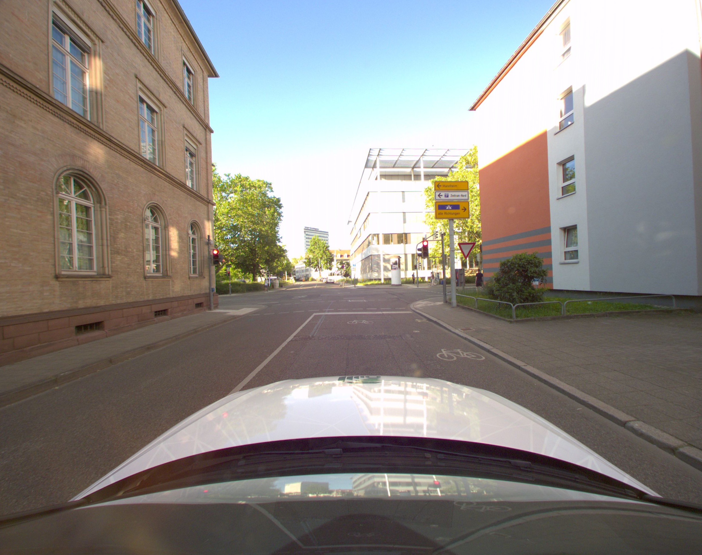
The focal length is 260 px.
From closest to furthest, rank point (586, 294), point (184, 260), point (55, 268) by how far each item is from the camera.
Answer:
point (55, 268), point (586, 294), point (184, 260)

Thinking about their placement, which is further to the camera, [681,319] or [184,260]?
[184,260]

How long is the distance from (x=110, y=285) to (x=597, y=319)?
13994 millimetres

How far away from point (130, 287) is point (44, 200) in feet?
11.0

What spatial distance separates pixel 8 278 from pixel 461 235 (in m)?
43.2

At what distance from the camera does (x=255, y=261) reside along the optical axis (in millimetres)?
43450

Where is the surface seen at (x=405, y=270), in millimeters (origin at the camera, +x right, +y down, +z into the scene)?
(8974, -1003, 47736)

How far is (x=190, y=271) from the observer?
12.9m

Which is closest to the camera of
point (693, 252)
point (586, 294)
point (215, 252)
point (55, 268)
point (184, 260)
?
point (55, 268)

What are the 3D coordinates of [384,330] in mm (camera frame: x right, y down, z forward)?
(849, 1565, 7655)

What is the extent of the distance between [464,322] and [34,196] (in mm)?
11388

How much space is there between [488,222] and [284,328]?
46.5 feet

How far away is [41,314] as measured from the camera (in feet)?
19.6

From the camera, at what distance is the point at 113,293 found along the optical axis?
8.00m

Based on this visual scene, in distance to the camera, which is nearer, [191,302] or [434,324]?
[434,324]

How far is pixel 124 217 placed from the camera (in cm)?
857

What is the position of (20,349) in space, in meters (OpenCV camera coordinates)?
(-7.03, 1.52, 5.51)

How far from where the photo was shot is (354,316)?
10.2 m

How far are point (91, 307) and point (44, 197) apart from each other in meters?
2.88

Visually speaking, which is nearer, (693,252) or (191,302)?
(693,252)

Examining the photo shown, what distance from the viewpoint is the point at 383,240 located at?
4748cm

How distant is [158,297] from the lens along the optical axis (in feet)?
33.1

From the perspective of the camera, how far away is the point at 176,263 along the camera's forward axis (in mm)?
11380
